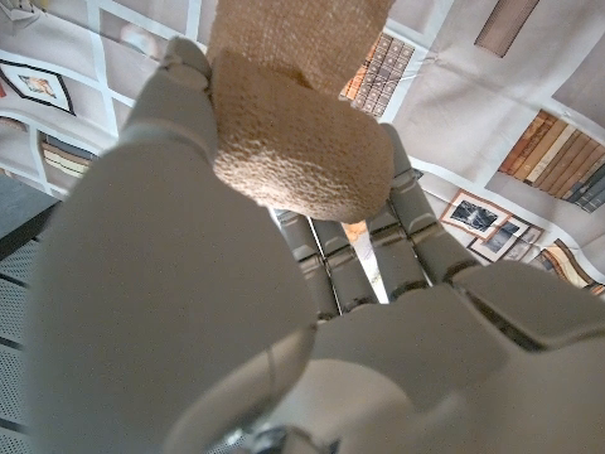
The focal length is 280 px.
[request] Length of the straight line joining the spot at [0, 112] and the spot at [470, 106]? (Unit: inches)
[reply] 37.8 inches
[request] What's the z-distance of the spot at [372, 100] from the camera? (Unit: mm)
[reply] 476 millimetres
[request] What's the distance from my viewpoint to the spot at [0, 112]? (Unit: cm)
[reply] 66.3 centimetres
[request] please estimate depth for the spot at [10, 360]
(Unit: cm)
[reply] 105.1 centimetres
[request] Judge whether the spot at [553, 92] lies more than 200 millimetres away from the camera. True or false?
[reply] true
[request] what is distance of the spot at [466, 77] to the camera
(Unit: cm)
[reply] 43.0 centimetres
